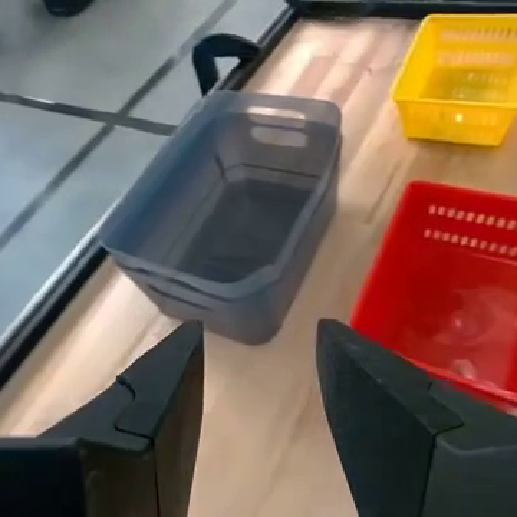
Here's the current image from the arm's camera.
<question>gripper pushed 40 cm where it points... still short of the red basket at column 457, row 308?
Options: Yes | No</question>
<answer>No</answer>
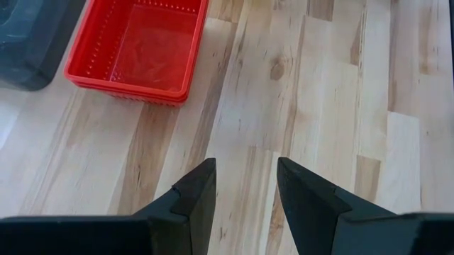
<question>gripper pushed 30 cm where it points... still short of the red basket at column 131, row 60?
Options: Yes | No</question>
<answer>No</answer>
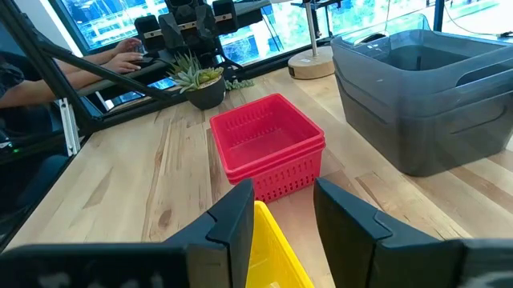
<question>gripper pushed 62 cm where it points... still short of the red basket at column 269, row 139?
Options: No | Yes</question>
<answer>No</answer>
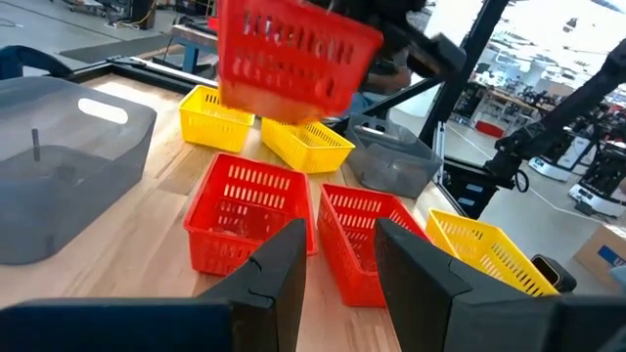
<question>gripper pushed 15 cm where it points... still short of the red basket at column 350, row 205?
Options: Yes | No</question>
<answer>Yes</answer>
